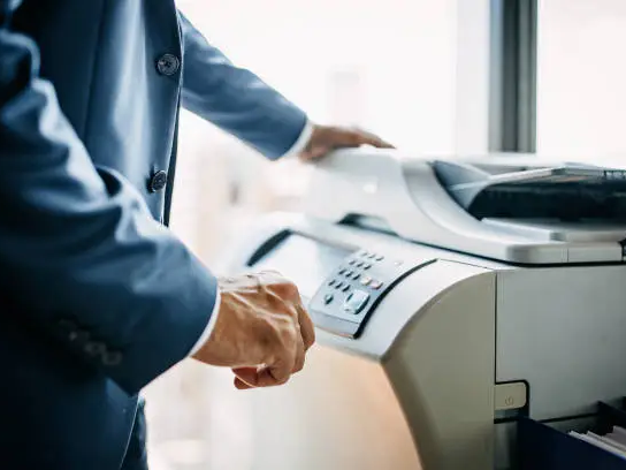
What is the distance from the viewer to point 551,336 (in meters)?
0.71

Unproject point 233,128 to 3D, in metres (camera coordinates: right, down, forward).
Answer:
(-0.12, -0.16, 1.04)

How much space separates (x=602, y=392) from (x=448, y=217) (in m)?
0.25

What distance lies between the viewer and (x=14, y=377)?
0.54m

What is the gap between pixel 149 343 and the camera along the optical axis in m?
0.49

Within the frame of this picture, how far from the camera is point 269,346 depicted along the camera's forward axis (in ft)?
1.88

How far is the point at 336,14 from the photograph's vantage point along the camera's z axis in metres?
1.73

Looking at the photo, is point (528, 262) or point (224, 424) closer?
point (528, 262)

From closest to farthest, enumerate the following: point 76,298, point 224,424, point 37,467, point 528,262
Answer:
1. point 76,298
2. point 37,467
3. point 528,262
4. point 224,424

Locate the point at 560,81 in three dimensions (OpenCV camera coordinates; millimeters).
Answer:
(547, -339, 1575)

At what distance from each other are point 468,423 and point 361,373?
0.38 ft

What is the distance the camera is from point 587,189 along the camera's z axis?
3.00 feet

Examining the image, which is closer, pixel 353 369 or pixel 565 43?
pixel 353 369

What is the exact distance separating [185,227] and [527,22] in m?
0.94

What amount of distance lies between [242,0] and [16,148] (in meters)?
1.25

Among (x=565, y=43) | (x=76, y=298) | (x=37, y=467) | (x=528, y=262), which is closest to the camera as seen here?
(x=76, y=298)

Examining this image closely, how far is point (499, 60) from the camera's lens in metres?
1.69

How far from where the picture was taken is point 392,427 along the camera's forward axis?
70cm

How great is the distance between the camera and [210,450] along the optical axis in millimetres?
1707

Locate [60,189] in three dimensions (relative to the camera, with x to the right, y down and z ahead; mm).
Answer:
(-166, -30, 465)

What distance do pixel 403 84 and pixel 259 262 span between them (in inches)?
34.9

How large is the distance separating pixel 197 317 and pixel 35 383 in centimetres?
14

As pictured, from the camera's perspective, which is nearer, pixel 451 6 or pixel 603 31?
pixel 603 31
